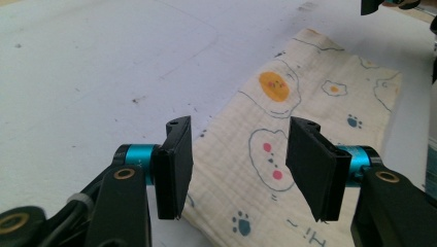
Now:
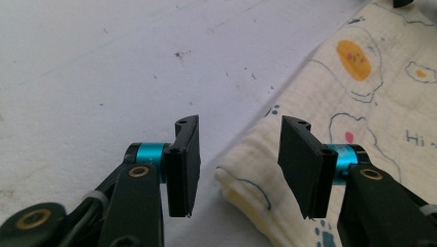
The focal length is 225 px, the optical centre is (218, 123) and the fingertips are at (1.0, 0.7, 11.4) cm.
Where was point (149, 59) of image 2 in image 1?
[112, 107]
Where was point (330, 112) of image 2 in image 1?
[250, 130]
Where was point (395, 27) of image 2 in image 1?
[310, 55]
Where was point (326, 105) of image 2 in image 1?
[246, 125]
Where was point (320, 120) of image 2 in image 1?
[240, 137]
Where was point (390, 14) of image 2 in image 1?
[305, 46]
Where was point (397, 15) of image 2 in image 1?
[311, 46]
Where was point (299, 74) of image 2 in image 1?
[227, 103]
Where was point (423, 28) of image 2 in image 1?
[335, 53]
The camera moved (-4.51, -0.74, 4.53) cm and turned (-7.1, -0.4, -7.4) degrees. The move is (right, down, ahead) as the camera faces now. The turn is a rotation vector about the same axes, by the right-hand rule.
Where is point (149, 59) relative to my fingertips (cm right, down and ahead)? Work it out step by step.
Same point in image 1: (112, 107)
Lens distortion: small
With the camera's turn undone = (112, 107) rotated by (7.1, 0.4, 7.4) degrees = (117, 65)
Shift in x = 117 - 149 = -32 px
Pixels from centre = 117 - 218 = -101 px
Depth = (focal length * move right - pixels from centre * move ahead) / shift = (225 * (-4.51) - (-101) * 4.53) / (-32) = (-1014.75 - (-457.53)) / (-32) = -557.22 / (-32) = 17.4 cm
Right of the camera = (x - centre x) * depth / focal length = (149 - 218) * 17.4 / 225 = -5.3 cm
Down from the camera = (y - centre y) * depth / focal length = (59 - 123) * 17.4 / 225 = -4.9 cm
Offset = (right, down, depth) - fingertips = (-5.3, -4.9, 17.4) - (1.0, 0.7, 11.4) = (-6.3, -5.6, 6.0) cm
If I closed now, would that point be between the fingertips? no
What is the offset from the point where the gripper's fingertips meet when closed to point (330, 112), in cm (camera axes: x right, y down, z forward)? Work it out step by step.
Same point in image 1: (250, 130)
Lens distortion: small
With the camera's turn undone = (250, 130) rotated by (7.1, 0.4, 7.4) degrees = (252, 106)
Shift in x = 252 - 330 = -78 px
Pixels from centre = 252 - 218 = 34 px
Depth = (focal length * move right - pixels from centre * move ahead) / shift = (225 * (-4.51) - 34 * 4.53) / (-78) = (-1014.75 - 154.02) / (-78) = -1168.77 / (-78) = 15.0 cm
Right of the camera = (x - centre x) * depth / focal length = (330 - 218) * 15.0 / 225 = 7.5 cm
Down from the camera = (y - centre y) * depth / focal length = (112 - 123) * 15.0 / 225 = -0.7 cm
Offset = (right, down, depth) - fingertips = (7.5, -0.7, 15.0) - (1.0, 0.7, 11.4) = (6.5, -1.4, 3.6) cm
If I closed now, would that point be between the fingertips? no
